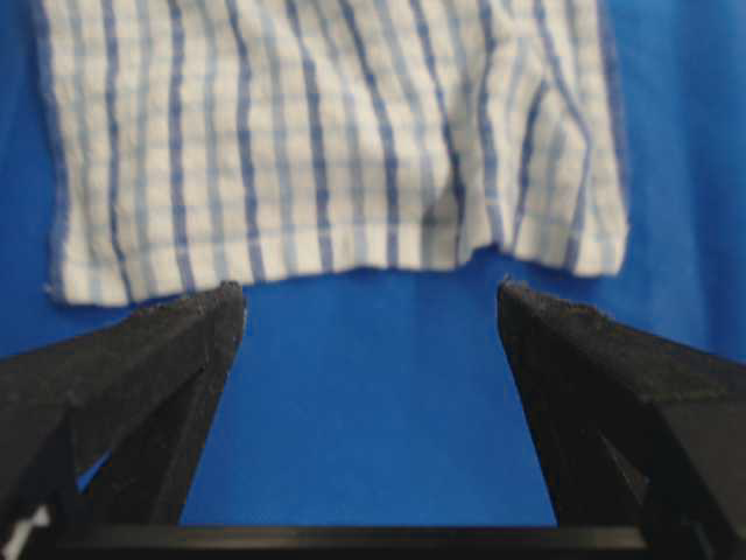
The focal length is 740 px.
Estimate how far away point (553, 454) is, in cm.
13.1
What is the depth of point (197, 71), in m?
0.320
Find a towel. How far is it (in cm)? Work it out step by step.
Position in the image: (338, 140)
Edge pixels: (60, 154), (614, 133)
Apparent span = √((614 − 60)² + (154 − 133)²) = 554 px
Real span ≈ 23.8 cm
Distance from the camera = focal length × real span / apparent span = 740 × 23.8 / 554 = 31.8 cm
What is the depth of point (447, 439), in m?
0.281
